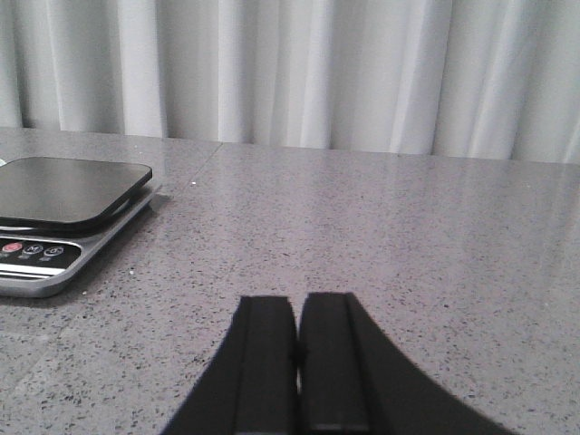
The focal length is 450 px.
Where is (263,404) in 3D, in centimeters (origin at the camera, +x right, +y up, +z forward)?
(-0.4, -3.1, 7.1)

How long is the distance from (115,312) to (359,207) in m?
0.277

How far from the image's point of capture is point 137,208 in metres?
0.389

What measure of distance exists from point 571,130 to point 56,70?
786 mm

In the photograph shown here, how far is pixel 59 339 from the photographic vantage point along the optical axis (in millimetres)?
259

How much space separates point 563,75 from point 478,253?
1.400ft

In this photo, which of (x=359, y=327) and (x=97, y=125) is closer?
(x=359, y=327)

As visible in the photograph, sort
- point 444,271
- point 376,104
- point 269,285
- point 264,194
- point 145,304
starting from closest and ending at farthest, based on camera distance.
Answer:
point 145,304
point 269,285
point 444,271
point 264,194
point 376,104

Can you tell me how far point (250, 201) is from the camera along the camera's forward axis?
18.80 inches

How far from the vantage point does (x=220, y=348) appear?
0.284 feet

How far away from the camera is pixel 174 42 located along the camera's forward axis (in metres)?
0.679

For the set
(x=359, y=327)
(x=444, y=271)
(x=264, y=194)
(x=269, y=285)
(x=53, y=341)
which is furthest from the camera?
(x=264, y=194)

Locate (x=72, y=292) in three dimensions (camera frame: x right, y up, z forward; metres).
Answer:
(-0.144, -0.057, 0.302)

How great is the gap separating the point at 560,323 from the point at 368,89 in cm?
47.0

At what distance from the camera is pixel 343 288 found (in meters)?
0.328

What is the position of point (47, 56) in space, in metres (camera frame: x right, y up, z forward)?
(-0.369, 0.232, 0.694)

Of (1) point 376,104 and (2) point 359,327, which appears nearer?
(2) point 359,327

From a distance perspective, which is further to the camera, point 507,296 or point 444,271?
point 444,271

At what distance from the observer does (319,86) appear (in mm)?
674

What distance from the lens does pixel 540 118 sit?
689 millimetres

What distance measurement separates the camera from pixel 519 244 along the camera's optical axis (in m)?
0.418

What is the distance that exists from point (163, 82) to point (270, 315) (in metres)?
0.653

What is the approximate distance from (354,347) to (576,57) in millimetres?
733
